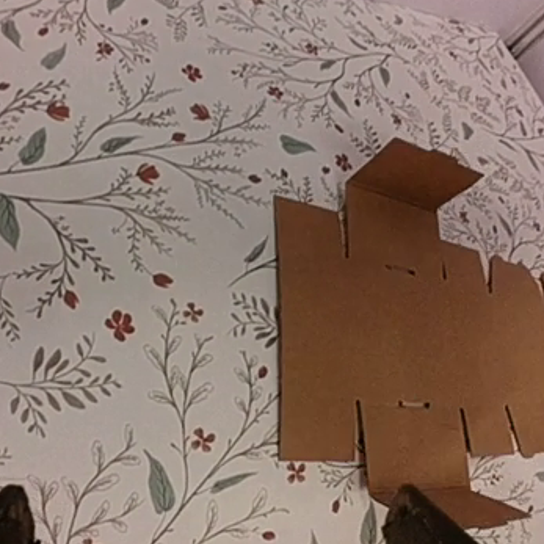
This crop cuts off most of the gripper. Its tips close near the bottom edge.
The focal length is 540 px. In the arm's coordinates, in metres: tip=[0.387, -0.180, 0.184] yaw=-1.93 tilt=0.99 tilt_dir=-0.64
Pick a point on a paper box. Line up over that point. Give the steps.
Paper box: pixel (424, 355)
Where the gripper would land: (67, 508)
Offset right in the picture ≈ 0.248 m
Offset up in the picture ≈ 0.107 m
Picture right, in the arm's axes = (cos(yaw), sin(yaw)) = (cos(-1.93), sin(-1.93)) = (-0.352, -0.936)
Picture up, in the arm's axes = (-sin(yaw), cos(yaw)) = (0.936, -0.352)
Move = offset right × picture right + offset up × picture up = 0.248 × (-0.352, -0.936) + 0.107 × (0.936, -0.352) = (0.013, -0.270) m
Target = tip + move = (0.387, -0.180) + (0.013, -0.270) = (0.400, -0.450) m
Distance to move = √(0.013² + (-0.270)²) = 0.270 m
Lined up before the move (within 0.02 m)? 0.270 ≥ 0.02, so no
